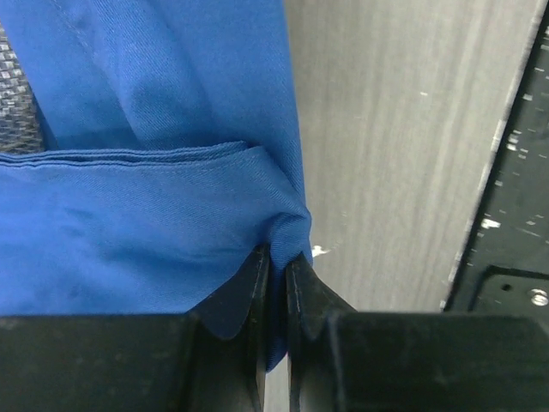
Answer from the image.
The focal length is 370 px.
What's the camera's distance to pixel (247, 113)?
about 16.8 centimeters

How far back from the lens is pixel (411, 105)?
about 21.2 centimeters

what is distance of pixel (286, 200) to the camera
about 14.7 centimeters

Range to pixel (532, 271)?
about 24.8 centimeters

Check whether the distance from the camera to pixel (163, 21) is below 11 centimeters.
no

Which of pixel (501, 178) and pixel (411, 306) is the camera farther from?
pixel (411, 306)

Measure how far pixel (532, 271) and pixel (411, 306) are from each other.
about 8.6 centimeters

